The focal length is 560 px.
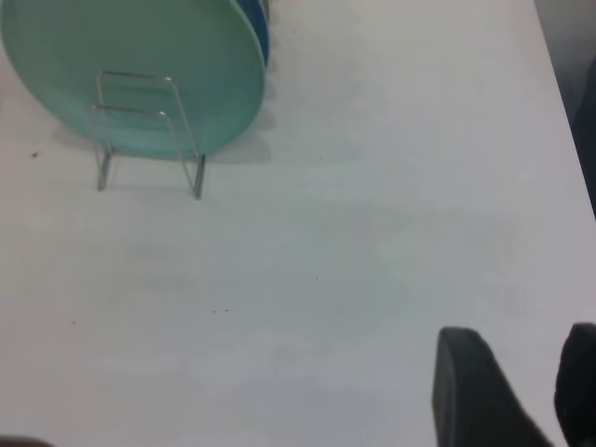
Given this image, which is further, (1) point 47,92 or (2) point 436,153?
(2) point 436,153

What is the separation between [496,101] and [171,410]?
431 mm

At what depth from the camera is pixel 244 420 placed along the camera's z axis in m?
0.403

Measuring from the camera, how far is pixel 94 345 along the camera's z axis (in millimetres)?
425

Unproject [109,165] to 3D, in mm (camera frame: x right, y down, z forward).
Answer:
(-165, -57, 513)

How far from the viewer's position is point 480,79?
599 millimetres

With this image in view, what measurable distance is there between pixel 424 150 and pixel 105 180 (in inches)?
11.65

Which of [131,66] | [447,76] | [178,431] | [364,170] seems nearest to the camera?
[178,431]

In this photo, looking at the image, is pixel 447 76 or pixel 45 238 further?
pixel 447 76

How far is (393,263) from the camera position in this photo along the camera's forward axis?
477 mm

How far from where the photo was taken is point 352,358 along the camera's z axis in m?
0.431

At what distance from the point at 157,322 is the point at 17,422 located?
11.4 cm

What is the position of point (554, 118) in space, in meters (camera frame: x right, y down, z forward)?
(0.263, -0.110, 0.575)

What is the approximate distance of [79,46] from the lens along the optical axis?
1.424 feet

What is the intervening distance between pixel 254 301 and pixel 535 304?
22.8 cm

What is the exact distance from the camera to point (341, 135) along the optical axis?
1.798 ft

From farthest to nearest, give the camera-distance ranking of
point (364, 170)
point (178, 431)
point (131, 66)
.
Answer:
point (364, 170) → point (131, 66) → point (178, 431)

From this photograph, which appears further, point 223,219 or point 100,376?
point 223,219

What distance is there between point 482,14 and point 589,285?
0.345 m

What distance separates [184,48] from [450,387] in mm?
374

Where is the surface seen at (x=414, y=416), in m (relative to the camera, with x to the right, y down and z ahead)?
(0.088, 0.136, 0.411)

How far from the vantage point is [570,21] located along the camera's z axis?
730mm

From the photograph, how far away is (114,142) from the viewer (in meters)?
0.506
